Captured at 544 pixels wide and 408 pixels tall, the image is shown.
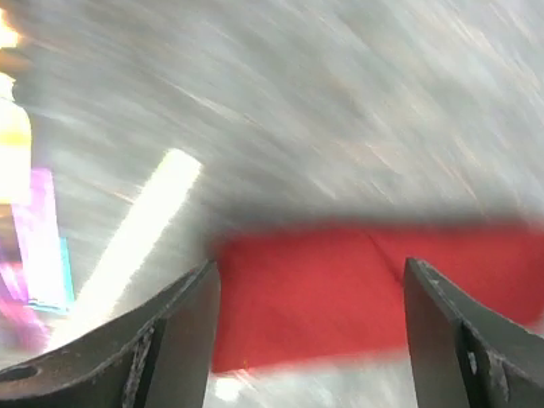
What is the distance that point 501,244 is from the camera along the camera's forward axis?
13.61 inches

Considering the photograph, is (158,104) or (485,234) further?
(485,234)

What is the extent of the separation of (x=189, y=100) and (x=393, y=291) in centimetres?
15.7

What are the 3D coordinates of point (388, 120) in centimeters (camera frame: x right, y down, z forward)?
(6.6, -4.7, 29.4)

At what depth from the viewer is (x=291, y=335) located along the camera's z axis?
0.285 metres

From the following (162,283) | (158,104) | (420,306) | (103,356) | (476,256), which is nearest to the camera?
(103,356)

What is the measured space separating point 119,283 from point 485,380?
0.214 m

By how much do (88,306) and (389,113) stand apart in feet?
0.612

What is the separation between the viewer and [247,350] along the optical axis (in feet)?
0.894

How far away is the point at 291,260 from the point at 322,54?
4.14 inches

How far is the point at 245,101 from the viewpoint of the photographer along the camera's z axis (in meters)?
0.257

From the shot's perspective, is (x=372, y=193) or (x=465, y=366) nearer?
(x=465, y=366)

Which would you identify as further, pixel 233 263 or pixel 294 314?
pixel 294 314

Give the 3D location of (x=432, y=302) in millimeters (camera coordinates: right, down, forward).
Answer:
(36, 22, 114)

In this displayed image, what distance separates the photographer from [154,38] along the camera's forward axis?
232 millimetres

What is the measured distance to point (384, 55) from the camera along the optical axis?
279 millimetres

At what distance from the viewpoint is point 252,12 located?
244mm

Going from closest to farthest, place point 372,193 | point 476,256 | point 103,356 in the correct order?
point 103,356 < point 372,193 < point 476,256

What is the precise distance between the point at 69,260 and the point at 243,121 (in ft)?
0.339

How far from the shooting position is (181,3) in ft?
0.757

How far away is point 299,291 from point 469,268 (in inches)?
4.98

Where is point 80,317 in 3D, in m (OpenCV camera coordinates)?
(-0.092, 0.054, 0.261)

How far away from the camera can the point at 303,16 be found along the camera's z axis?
0.254 meters
